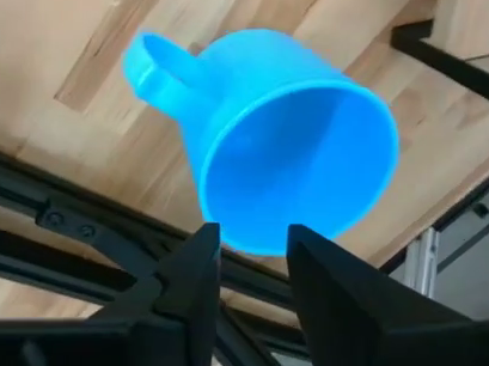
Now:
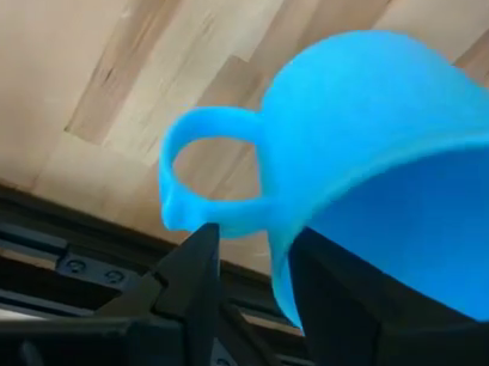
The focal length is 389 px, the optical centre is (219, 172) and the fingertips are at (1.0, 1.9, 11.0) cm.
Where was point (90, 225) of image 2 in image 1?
[66, 187]
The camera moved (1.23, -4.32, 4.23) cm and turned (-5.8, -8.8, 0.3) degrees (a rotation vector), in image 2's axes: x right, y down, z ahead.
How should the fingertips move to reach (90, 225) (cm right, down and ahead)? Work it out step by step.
Same point in image 1: (66, 187)
Lens distortion: small
Corrected for the turn = (66, 187) rotated by (5.8, 8.8, -0.3) degrees = (131, 148)
Parallax in y = 148 - 225 = -77 px
Pixels from centre = 148 - 172 = -24 px
Depth = (focal length * move down - pixels from centre * move ahead) / parallax = (389 * (-4.32) - (-24) * 4.23) / (-77) = (-1680.48 - (-101.52)) / (-77) = -1578.96 / (-77) = 20.5 cm
Right of the camera = (x - centre x) * depth / focal length = (90 - 219) * 20.5 / 389 = -6.8 cm
Down from the camera = (y - centre y) * depth / focal length = (225 - 172) * 20.5 / 389 = 2.8 cm
Offset = (right, down, depth) - fingertips = (-6.8, 2.8, 20.5) - (1.0, 1.9, 11.0) = (-7.8, 0.9, 9.5) cm
Between the fingers? no
